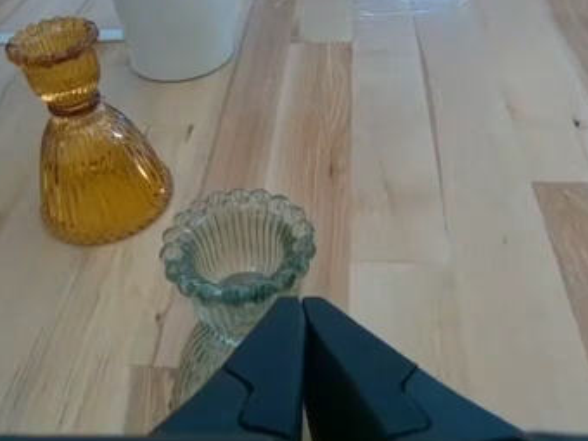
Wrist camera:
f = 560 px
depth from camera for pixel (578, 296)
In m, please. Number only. 0.241
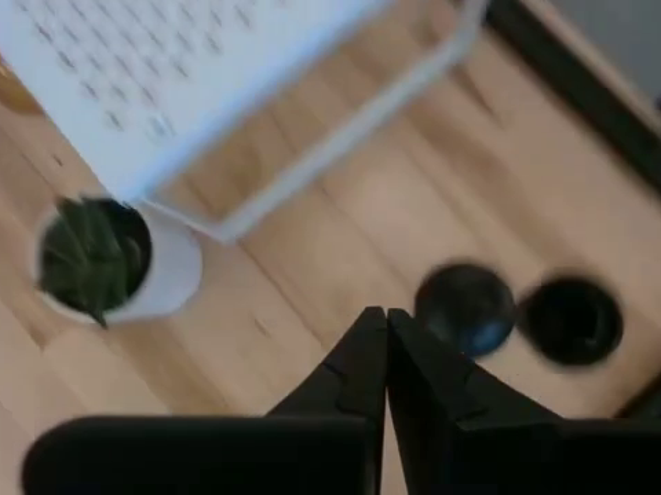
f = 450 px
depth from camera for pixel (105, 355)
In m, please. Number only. 0.316
